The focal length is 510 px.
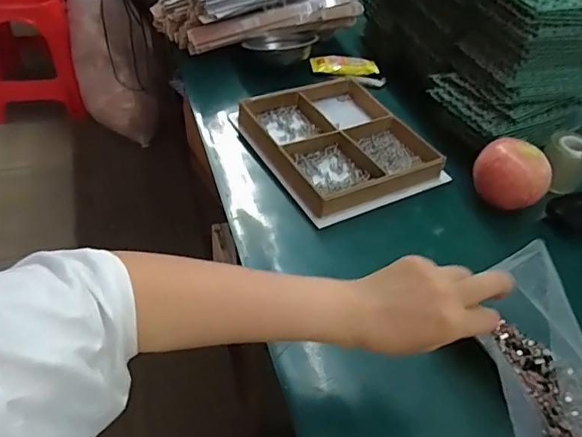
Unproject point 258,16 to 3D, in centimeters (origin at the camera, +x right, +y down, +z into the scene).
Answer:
(-5.4, -33.4, 83.6)

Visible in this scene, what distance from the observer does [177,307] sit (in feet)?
1.213

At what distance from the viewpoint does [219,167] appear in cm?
66.8

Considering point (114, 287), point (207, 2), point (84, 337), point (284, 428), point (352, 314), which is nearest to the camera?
point (84, 337)

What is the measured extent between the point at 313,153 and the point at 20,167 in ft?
4.251

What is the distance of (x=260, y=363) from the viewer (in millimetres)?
1141

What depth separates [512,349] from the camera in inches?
20.18

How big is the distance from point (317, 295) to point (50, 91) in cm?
161.4

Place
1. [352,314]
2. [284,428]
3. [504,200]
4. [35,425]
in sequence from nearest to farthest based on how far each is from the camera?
[35,425] → [352,314] → [504,200] → [284,428]

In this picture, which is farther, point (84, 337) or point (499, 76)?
point (499, 76)

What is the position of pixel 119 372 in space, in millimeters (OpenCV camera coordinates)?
(-121, 109, 360)

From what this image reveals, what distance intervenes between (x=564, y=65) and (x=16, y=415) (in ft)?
2.362

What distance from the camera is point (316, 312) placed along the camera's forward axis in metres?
0.387

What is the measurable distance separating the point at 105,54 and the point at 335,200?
50.51 inches

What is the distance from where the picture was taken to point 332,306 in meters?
0.388

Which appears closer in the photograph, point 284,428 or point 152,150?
point 284,428

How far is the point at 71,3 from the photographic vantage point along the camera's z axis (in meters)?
1.582

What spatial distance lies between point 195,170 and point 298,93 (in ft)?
3.001

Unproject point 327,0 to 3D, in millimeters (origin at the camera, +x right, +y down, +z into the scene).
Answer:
(63, -380, 881)

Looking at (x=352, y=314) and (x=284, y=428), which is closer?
(x=352, y=314)

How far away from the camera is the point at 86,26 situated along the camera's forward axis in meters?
1.569

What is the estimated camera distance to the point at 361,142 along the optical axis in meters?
0.726

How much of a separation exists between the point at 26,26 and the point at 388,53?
1438 mm
